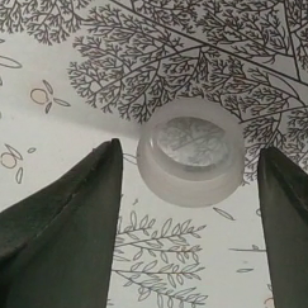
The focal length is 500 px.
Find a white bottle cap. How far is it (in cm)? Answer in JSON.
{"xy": [190, 151], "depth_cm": 15.1}
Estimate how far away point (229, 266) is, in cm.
18.0
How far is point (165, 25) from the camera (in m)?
0.142
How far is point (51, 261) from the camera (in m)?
0.076
